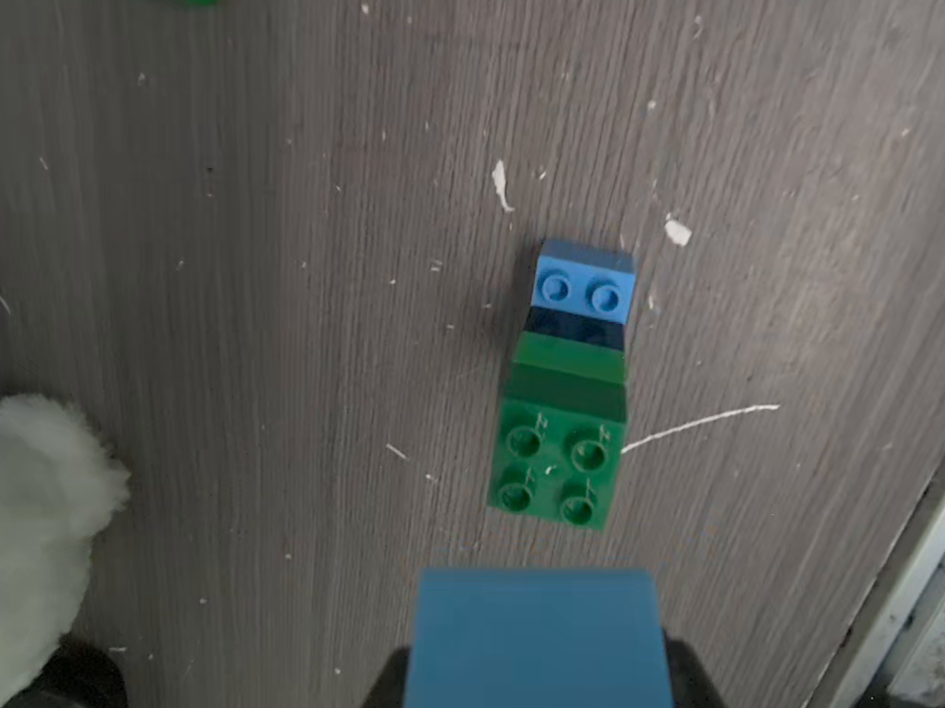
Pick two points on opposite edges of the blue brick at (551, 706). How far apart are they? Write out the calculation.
True span: about 3.1 cm
Edge pixels: (405, 706), (674, 707)
Span in pixels = sqrt((674 - 405)^2 + (707 - 706)^2) = 269 px
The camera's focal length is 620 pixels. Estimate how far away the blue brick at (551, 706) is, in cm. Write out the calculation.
Distance from the camera = focal length * true span / span in pixels = 620 * 3.1 / 269 = 7.1 cm
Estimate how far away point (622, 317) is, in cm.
19.9
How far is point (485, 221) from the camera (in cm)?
21.6
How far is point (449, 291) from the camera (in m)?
0.226
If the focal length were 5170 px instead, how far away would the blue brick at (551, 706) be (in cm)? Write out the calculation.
Distance from the camera = focal length * true span / span in pixels = 5170 * 3.1 / 269 = 59.6 cm
